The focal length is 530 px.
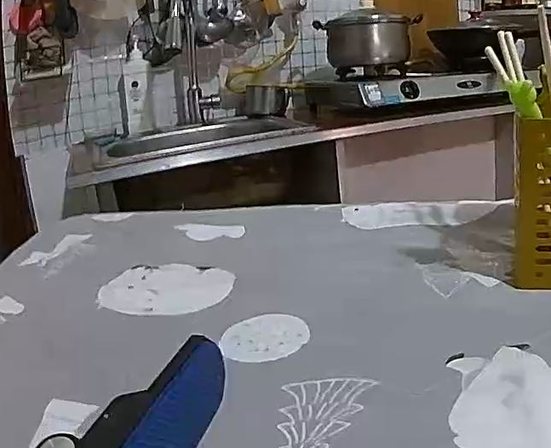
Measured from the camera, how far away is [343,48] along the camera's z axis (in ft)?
4.636

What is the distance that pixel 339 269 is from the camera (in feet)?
1.427

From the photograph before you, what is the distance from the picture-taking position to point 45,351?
34.9cm

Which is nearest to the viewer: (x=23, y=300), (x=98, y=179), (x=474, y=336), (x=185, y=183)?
(x=474, y=336)

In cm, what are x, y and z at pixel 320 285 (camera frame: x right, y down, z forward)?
(3.4, 4.8, 41.1)

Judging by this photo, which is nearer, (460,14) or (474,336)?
(474,336)

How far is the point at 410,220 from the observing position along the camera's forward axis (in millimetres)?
509

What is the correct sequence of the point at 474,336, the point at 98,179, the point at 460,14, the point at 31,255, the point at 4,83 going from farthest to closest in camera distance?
1. the point at 460,14
2. the point at 4,83
3. the point at 98,179
4. the point at 31,255
5. the point at 474,336

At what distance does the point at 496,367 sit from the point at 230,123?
130.3 centimetres

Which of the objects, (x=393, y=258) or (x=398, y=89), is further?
(x=398, y=89)

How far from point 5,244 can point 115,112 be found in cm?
54.7

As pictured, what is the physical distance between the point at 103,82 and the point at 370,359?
4.719 ft

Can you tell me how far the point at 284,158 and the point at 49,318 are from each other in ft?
3.020

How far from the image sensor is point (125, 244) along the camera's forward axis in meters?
0.542

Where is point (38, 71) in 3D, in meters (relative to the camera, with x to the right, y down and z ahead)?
(-0.662, -0.380, 1.276)

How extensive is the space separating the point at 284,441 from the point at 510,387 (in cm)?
12.4

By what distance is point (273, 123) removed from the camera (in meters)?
1.396

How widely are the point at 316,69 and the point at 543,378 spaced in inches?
63.04

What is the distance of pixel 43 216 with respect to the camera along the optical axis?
1545 millimetres

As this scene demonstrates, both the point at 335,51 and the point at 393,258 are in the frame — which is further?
the point at 335,51

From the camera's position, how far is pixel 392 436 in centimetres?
23.8

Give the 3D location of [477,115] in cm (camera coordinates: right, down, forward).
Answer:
(53.7, -29.6, 132.5)

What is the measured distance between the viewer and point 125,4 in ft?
4.478
